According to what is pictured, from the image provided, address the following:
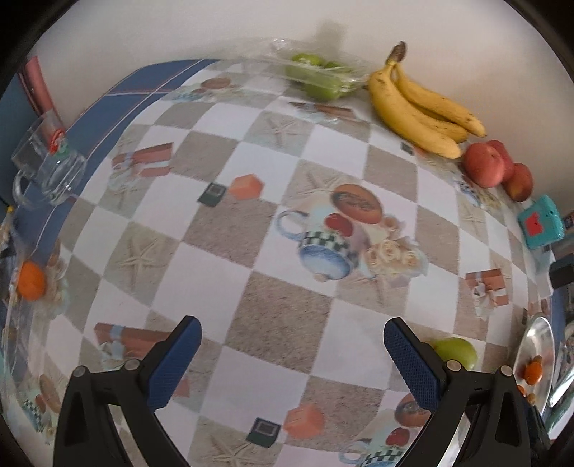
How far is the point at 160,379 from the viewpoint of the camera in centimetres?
6.1

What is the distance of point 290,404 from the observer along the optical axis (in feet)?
0.44

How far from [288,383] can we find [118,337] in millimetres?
144

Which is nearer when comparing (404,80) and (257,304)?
(257,304)

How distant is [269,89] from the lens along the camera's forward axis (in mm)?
262

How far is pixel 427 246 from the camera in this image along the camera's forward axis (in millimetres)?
191

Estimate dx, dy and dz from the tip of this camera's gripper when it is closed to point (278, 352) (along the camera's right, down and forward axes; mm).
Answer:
(-9, 37, 17)

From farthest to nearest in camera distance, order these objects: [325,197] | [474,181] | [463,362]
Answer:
[474,181]
[325,197]
[463,362]

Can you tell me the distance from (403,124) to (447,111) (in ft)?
0.34

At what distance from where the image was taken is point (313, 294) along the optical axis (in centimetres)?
16.6

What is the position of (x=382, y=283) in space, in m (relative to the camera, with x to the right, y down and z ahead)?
(0.078, 0.026, 0.174)

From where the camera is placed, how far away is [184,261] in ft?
0.54

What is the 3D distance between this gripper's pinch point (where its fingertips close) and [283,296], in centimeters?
3.3

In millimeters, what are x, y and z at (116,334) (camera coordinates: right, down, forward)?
(-147, 69, 133)

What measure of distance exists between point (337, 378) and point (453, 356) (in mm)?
97

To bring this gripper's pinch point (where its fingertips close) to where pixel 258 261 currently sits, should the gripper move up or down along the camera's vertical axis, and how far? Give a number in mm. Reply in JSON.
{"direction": "up", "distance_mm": 28}

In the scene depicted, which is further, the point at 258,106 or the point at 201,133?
the point at 258,106

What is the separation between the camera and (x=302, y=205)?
191 mm

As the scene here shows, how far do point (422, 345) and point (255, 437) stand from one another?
0.14 m

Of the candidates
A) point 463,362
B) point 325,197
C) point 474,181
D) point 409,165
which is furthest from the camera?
point 474,181

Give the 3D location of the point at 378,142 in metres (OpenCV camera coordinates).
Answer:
(0.109, -0.136, 0.233)

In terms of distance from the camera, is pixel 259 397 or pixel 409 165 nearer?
pixel 259 397

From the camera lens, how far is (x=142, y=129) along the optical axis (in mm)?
206

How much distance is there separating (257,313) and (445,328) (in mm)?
175

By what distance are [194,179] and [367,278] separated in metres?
0.18

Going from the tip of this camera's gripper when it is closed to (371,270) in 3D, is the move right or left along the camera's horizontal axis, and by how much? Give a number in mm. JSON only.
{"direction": "right", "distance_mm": 68}

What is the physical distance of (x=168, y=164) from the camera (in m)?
0.19
